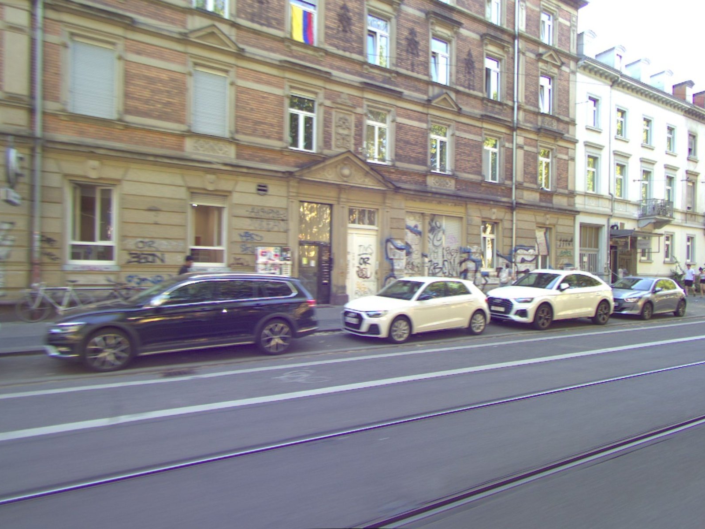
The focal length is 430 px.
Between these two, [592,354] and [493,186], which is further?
[493,186]

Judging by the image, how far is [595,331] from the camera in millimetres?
11201

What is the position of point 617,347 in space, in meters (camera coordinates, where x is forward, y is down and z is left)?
(8.66, 1.61, -5.37)

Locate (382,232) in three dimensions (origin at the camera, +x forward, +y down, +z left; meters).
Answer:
(17.08, -1.22, -1.19)

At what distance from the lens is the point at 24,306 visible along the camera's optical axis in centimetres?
1130

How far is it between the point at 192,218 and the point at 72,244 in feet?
16.1

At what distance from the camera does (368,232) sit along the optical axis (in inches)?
672

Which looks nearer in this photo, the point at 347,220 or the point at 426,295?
the point at 426,295

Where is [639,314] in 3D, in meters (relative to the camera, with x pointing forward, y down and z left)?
(14.99, 1.70, -10.05)

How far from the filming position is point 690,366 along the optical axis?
266 inches

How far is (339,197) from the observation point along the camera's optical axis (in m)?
16.1

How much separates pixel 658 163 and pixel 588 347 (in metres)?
25.7

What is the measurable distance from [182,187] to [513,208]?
14830 millimetres

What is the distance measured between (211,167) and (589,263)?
21005 millimetres

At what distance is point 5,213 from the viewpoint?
1117 cm

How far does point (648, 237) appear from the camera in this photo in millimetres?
27320

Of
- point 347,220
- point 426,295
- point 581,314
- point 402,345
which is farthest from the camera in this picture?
point 347,220

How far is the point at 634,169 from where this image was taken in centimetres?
2650

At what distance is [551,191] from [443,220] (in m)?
7.09

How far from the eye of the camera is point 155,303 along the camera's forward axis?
285 inches

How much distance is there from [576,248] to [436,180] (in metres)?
10.6

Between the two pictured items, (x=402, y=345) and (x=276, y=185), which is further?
(x=276, y=185)

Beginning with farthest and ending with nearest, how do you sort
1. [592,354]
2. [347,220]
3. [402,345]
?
[347,220], [402,345], [592,354]
